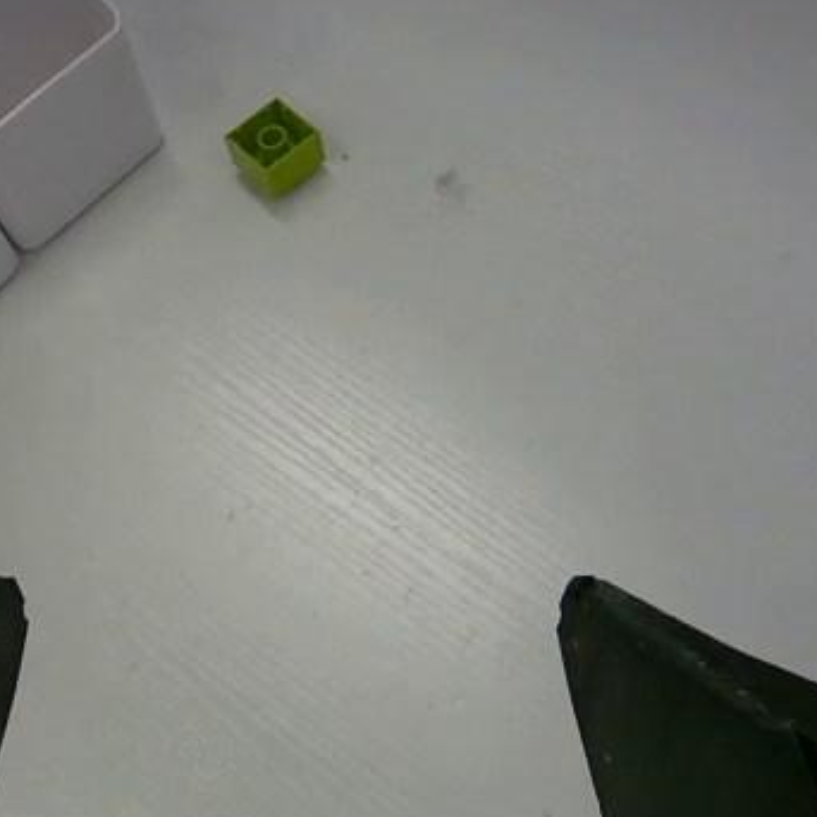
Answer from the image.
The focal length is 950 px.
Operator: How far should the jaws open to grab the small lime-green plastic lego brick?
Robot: Maybe 3.7 cm.
